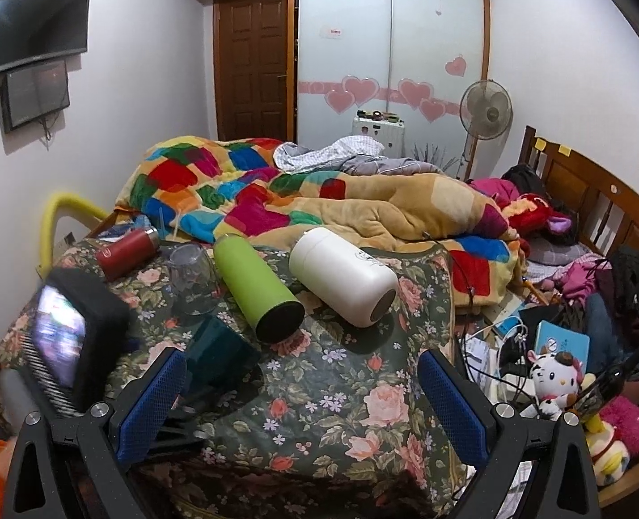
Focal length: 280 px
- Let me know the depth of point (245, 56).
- 82.8 in.
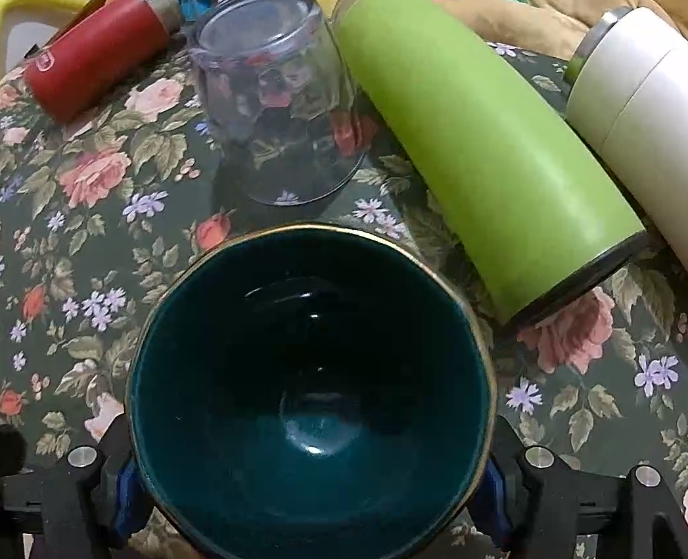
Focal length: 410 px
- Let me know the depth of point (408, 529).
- 2.8 in.
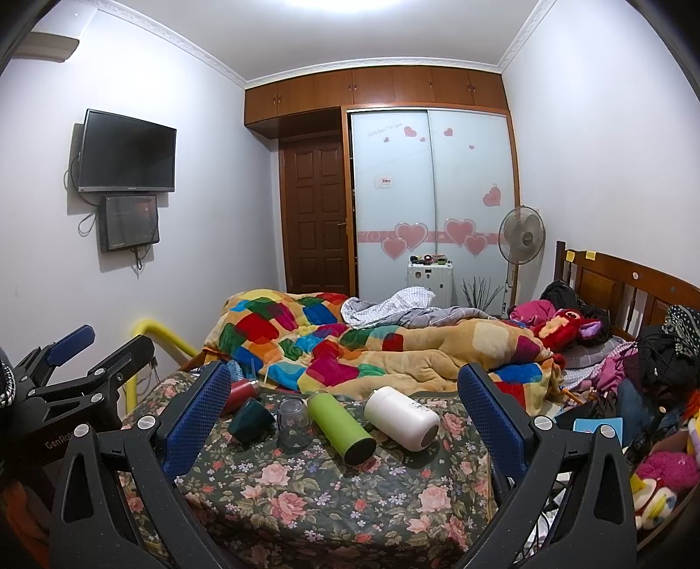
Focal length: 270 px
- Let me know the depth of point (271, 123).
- 89.4 in.
